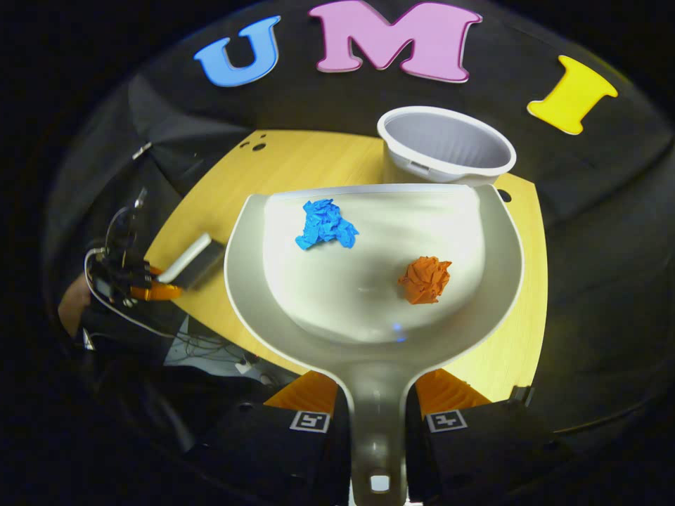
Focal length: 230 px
Give me the range from the camera to the worktop @ [529, 294].
A: 27 cm
B: 59 cm
C: 127 cm
A: 27 cm
depth from camera for the point at [517, 209]
A: 35 cm
B: 5 cm
C: 10 cm
D: 19 cm
A: 35 cm
How far does the dustpan @ [375, 281] sit from the worktop @ [529, 294]?
A: 32 cm
B: 70 cm
C: 15 cm
A: 32 cm
Where along the depth axis is the dustpan @ [375, 281], counting from the camera?
A: 27 cm
B: 16 cm
C: 9 cm
D: 47 cm
B: 16 cm
The point at [286, 401] closer than the point at [325, 373]?
A: Yes
B: No
A: Yes
Is the point at [286, 407] further back in the scene than the point at [267, 283]?
A: Yes
B: No
B: No
